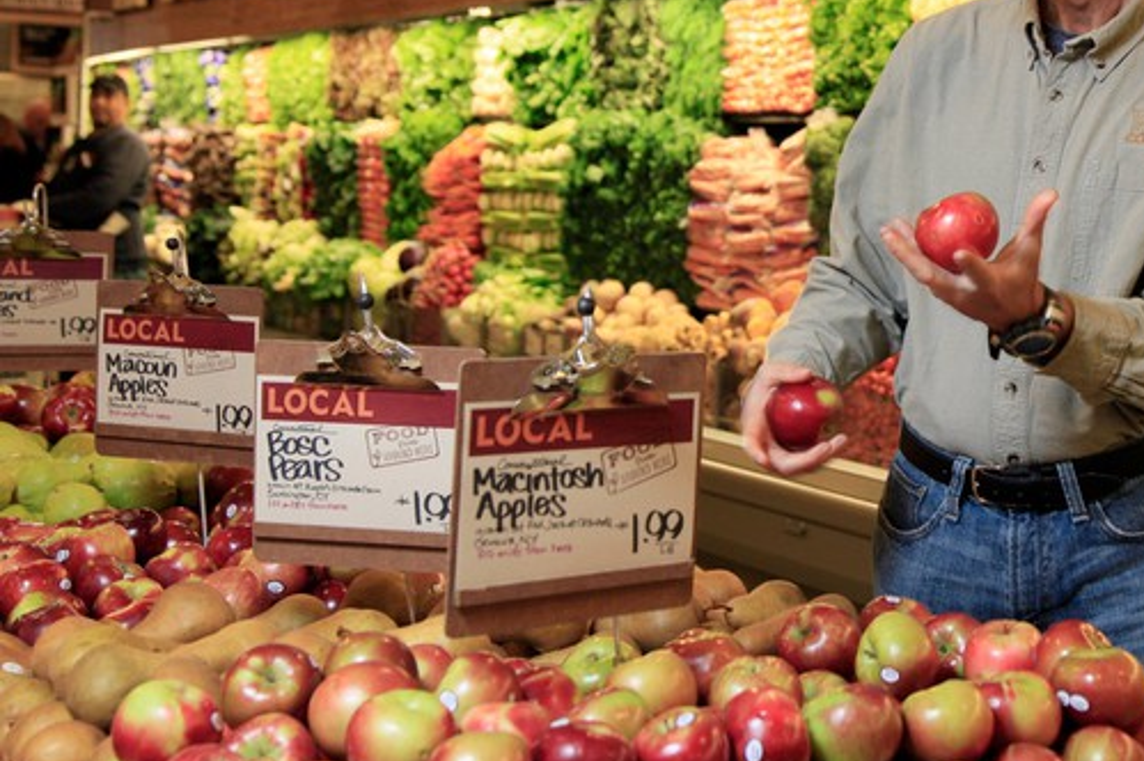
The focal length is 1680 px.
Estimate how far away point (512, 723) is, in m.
1.56
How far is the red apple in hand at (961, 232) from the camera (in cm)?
175.9
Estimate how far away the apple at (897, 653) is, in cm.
177.6
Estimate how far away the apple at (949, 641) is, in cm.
190.8
